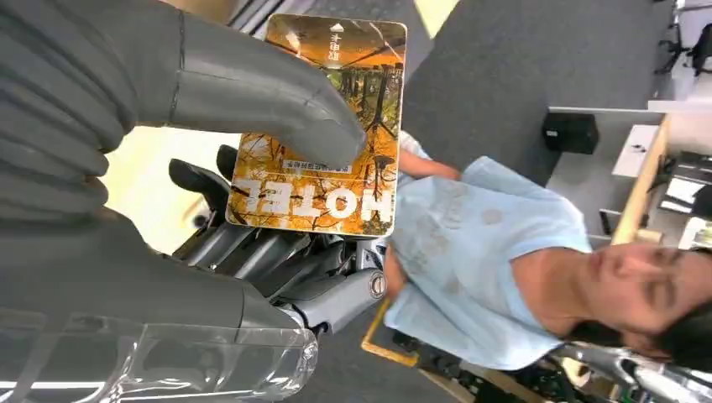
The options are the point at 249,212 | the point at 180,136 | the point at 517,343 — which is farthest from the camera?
the point at 517,343

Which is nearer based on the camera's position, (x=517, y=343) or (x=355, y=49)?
(x=355, y=49)

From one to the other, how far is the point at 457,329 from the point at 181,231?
21.31 inches

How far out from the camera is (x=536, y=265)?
661mm

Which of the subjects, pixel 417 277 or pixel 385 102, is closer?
pixel 385 102

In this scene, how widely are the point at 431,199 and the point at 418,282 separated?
18.7 centimetres

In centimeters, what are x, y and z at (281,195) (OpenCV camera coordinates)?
(-2.5, -0.3, 12.1)

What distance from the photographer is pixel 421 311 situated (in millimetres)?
764

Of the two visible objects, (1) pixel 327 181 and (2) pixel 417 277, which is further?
(2) pixel 417 277

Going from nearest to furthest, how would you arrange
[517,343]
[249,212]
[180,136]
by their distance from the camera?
[249,212] < [180,136] < [517,343]

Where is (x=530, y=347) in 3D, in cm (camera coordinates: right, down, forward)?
(31.8, 26.3, 66.2)

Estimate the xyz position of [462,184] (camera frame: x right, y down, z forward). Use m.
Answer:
(0.241, -0.045, 0.831)

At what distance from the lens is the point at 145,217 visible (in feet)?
1.395

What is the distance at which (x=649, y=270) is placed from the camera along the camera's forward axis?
526 millimetres

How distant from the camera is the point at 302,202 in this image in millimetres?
120

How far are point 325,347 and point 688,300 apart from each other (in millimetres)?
1317

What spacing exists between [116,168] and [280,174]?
1.201 ft

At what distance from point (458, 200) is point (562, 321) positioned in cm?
30.3

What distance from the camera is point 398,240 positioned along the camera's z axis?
818mm

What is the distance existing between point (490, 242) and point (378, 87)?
66.2 centimetres

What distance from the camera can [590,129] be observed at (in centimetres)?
218.1

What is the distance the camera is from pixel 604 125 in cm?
226.6

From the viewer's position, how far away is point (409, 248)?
0.800m
